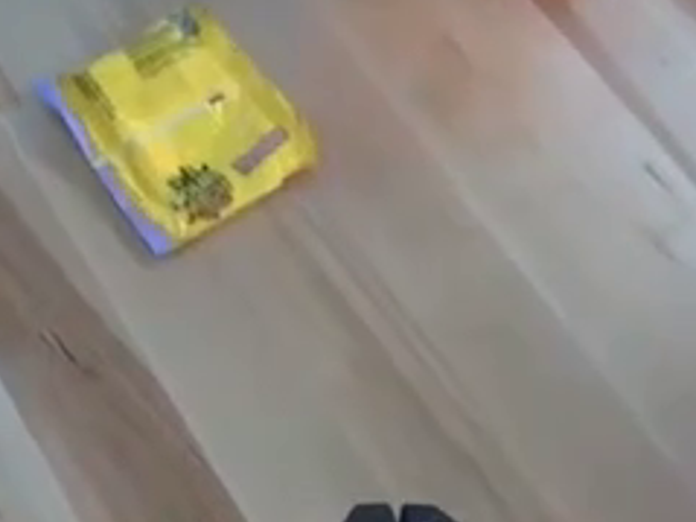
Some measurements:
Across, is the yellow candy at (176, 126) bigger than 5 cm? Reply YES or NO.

YES

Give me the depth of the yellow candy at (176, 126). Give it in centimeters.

34.1

